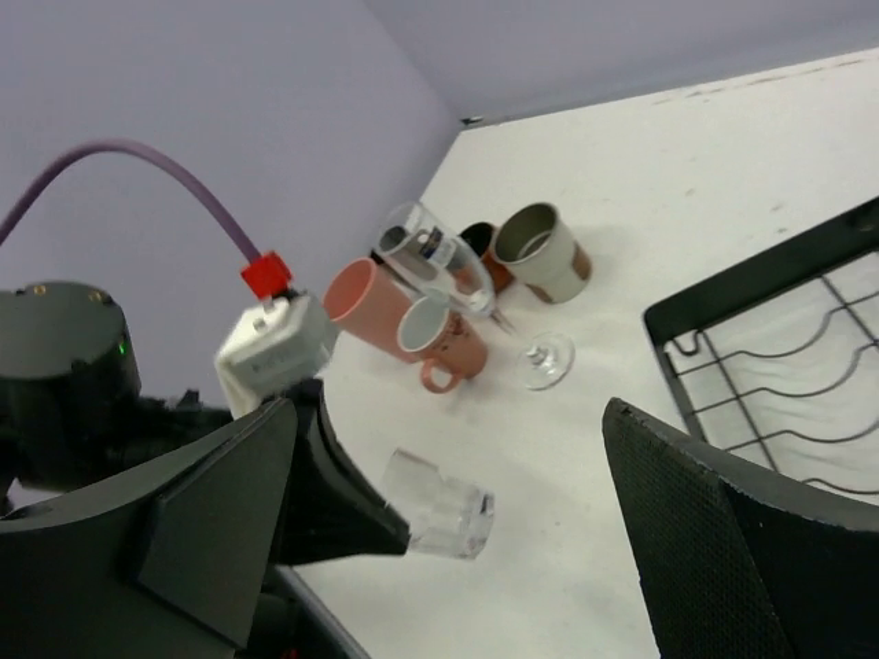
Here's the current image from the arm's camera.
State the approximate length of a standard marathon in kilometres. About 42 kilometres
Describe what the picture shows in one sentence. A black robot gripper reaches over a white table holding several cups, mugs and clear glasses, with a black wire rack to the right.
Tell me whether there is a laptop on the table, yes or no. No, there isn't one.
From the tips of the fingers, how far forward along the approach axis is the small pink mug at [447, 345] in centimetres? 26.3 cm
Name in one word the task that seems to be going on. Organizing
